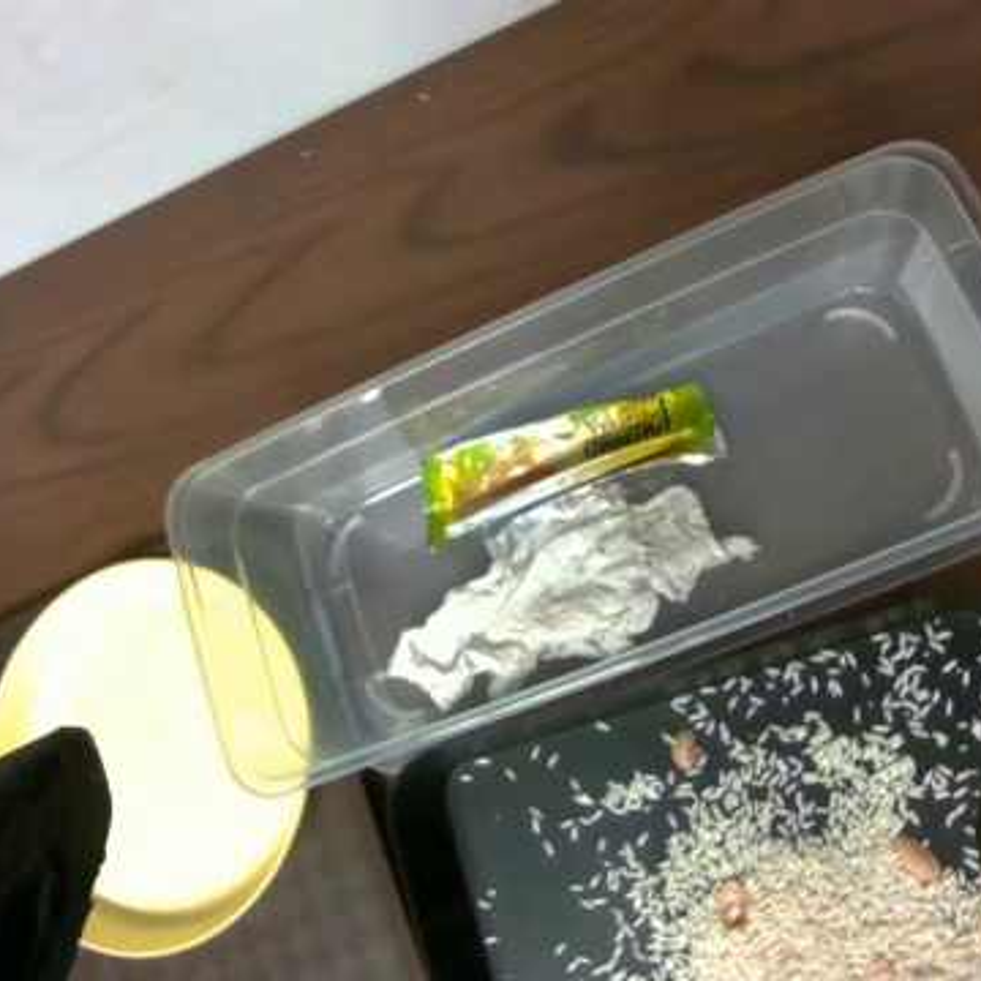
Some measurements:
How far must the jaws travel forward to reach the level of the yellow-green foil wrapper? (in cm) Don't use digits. Twenty-nine centimetres.
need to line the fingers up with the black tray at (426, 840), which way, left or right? Left.
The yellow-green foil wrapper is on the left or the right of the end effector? Left.
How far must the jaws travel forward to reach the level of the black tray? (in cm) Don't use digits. Twenty-two centimetres.
